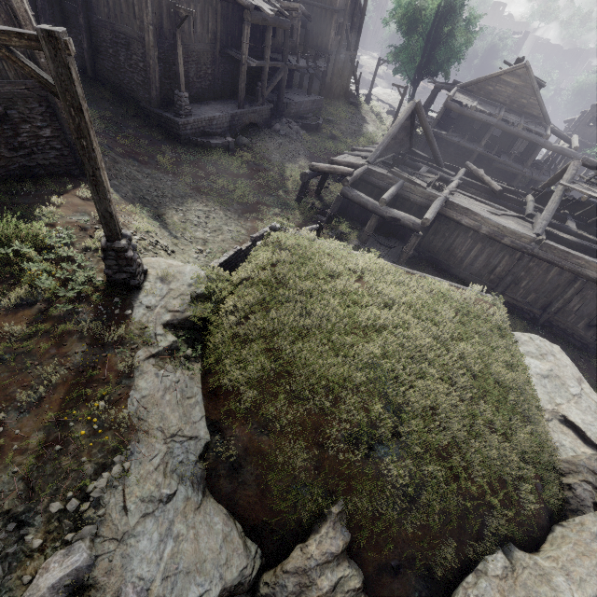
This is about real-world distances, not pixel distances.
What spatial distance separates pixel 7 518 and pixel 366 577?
5.58 metres

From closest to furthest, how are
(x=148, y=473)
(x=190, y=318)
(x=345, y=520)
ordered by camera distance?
(x=148, y=473), (x=345, y=520), (x=190, y=318)

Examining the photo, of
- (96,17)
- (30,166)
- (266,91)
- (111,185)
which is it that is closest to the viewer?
(30,166)

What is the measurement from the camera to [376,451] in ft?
18.8

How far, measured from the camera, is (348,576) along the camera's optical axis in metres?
4.96

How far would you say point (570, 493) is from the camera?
693cm

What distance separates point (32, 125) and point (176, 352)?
8.86 meters

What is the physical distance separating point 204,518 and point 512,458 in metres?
6.11

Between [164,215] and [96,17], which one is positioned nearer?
[164,215]

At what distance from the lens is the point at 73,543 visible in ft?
13.4

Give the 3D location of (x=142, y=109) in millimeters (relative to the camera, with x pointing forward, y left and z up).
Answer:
(17641, 9234, 11163)

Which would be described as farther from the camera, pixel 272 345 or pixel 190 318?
pixel 190 318

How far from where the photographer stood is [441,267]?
54.7ft

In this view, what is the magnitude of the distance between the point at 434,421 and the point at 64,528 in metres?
6.49

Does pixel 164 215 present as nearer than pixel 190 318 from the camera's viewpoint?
No

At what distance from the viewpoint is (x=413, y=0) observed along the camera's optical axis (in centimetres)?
3094

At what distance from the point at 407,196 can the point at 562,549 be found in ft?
48.0

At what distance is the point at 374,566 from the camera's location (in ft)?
17.1

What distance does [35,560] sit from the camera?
3.92 metres

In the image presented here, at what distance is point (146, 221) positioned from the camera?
11781mm

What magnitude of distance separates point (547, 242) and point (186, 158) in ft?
61.3

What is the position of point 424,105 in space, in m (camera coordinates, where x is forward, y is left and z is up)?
(32.44, -13.74, 20.93)

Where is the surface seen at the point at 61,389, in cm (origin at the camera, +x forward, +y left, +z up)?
(539, 429, -164)
